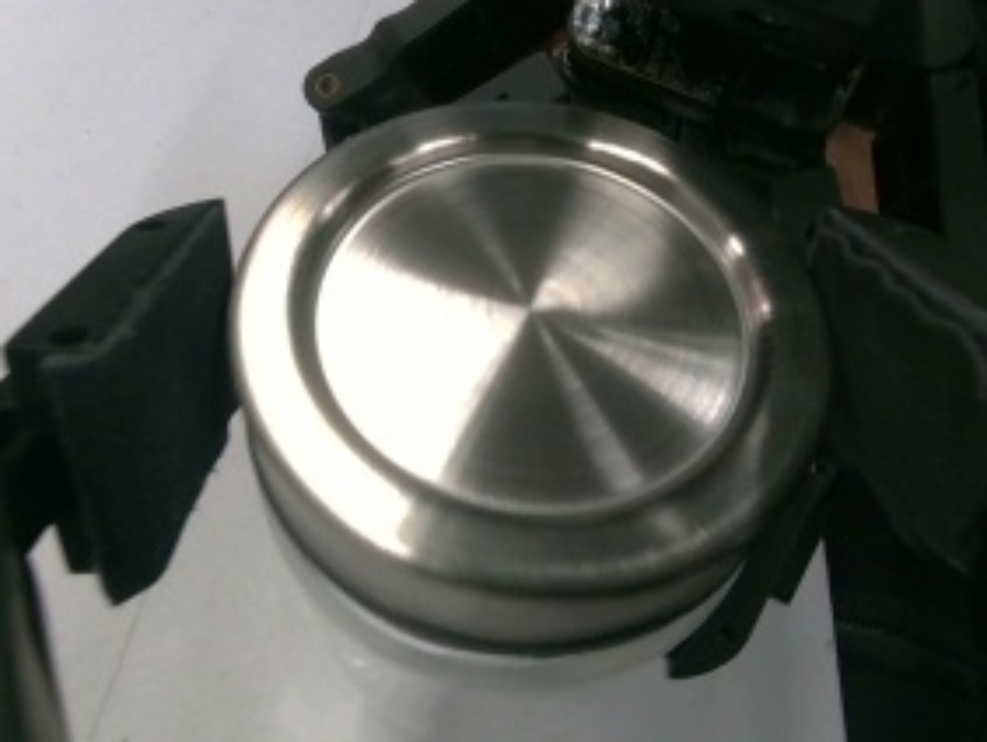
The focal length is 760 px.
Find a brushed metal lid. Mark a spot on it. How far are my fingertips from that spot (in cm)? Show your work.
Where the fingertips would meet: at (506, 289), depth ≈ 10.8 cm
Brushed metal lid: at (526, 323), depth ≈ 9.6 cm
Forward = object depth − fingertip depth = 9.6 − 10.8 = -1.2 cm
Right of the fingertips ≈ 0.2 cm
Down from the fingertips ≈ 0.5 cm
Total distance = √(forward² + right² + down²) = √((-1.2)² + 0.2² + 0.5²) = 1.3 cm
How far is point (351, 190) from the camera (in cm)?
9.6
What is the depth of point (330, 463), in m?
0.085
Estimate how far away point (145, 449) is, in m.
0.078
